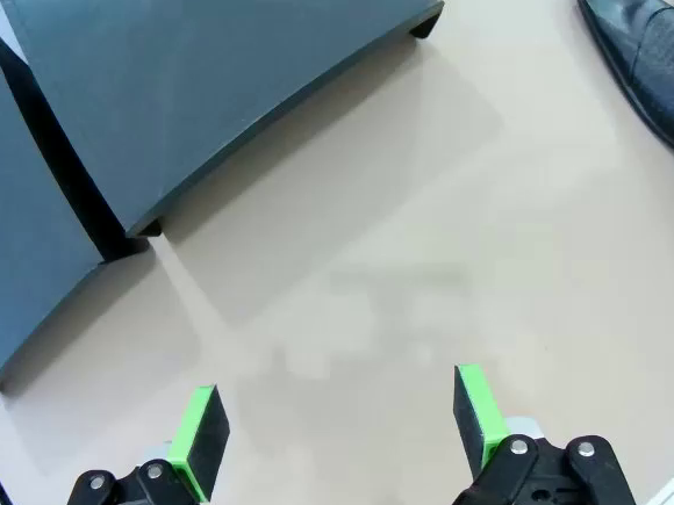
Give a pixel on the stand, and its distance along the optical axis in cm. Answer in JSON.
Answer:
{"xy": [215, 86], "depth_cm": 19.9}

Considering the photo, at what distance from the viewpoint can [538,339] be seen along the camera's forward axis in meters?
0.227

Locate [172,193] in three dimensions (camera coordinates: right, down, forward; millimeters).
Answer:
(-84, -31, 204)

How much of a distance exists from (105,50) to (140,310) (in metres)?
0.171

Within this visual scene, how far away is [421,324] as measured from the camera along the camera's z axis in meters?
0.238

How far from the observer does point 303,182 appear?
0.850 feet

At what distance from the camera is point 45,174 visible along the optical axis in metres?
0.202

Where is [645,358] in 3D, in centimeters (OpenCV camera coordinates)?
(19.9, 6.6, 21.3)

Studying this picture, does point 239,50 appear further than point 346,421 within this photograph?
No

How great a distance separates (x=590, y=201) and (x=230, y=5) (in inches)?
9.55

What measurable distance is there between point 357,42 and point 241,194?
0.396ft

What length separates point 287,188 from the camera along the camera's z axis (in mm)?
260

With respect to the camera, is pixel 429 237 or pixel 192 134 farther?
pixel 429 237

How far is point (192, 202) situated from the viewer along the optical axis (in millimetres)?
269

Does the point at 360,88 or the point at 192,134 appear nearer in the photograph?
the point at 192,134

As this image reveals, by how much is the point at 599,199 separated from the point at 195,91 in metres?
0.246

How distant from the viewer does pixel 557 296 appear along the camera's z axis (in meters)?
0.228

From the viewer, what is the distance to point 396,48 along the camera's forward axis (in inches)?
10.31
